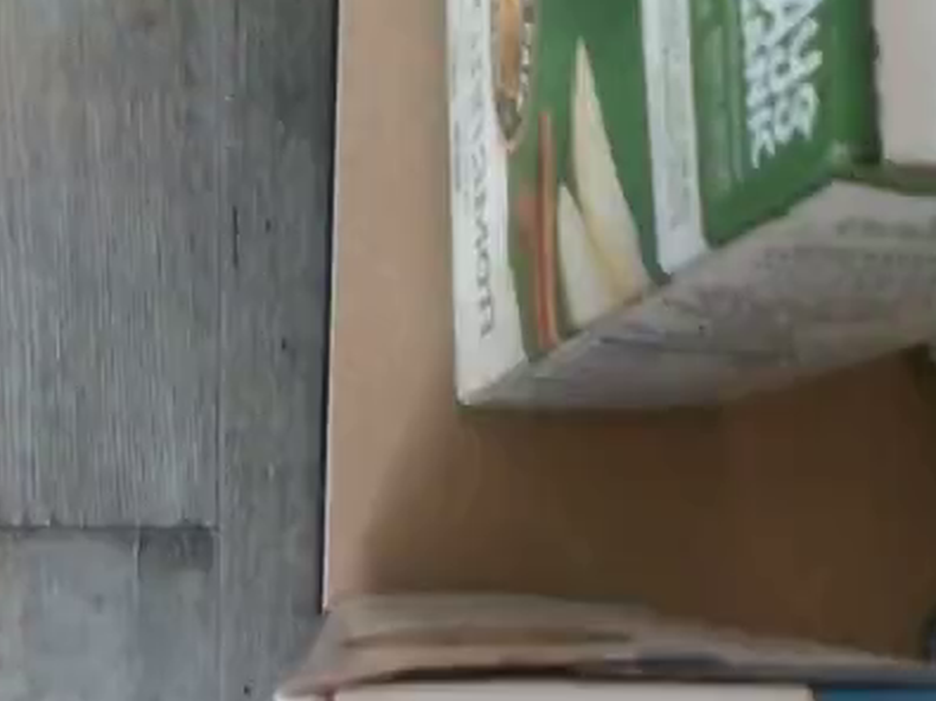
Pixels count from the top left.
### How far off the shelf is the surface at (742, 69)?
Its height is 184 mm.

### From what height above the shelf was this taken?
The camera is at 332 mm.

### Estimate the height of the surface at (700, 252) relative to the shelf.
Its height is 166 mm.

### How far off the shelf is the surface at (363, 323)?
It's 0 mm up.

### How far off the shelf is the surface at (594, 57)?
It's 133 mm up.

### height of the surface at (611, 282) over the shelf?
Its height is 132 mm.

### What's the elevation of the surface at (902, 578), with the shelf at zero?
It's 0 mm up.

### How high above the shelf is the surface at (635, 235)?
Its height is 145 mm.

